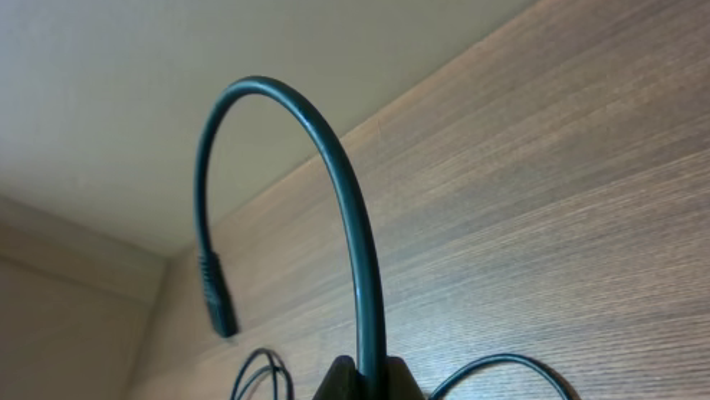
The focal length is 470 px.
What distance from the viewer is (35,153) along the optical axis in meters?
0.763

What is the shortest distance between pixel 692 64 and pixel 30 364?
3.390 feet

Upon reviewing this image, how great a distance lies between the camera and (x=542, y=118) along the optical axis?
38.9 cm

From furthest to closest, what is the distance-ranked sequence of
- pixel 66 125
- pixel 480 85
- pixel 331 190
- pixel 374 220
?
pixel 66 125, pixel 331 190, pixel 374 220, pixel 480 85

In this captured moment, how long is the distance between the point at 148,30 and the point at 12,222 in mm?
585

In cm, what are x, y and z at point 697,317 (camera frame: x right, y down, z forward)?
(18.7, 6.4, 24.4)

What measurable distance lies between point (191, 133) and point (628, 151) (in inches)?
22.49

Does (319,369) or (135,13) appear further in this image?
(135,13)

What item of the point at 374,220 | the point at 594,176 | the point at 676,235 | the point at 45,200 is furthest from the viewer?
the point at 45,200

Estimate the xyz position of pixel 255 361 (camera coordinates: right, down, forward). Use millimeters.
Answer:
(-125, 203, 584)

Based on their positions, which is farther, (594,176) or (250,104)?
(250,104)

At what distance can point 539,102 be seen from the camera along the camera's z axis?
0.399m

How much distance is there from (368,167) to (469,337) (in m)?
0.268

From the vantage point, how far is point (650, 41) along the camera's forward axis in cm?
33.9

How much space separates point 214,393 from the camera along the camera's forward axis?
0.630 meters

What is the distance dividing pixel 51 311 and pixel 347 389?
1.001m

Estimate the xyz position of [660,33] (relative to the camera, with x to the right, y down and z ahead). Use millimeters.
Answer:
(226, -123, 335)

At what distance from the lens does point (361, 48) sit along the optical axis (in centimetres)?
53.6

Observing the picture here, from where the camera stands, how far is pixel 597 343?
0.914 ft

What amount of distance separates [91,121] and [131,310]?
1.466 feet

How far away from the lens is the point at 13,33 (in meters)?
0.563

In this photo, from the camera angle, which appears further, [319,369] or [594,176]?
[319,369]

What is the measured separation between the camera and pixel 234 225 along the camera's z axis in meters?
0.837
